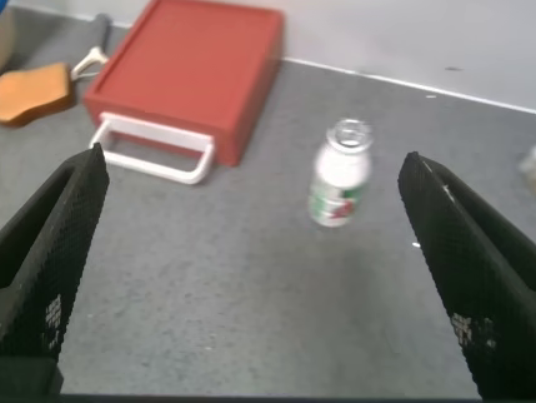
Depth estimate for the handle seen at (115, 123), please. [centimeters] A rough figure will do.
51 centimeters

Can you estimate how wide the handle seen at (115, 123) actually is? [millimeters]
61 millimeters

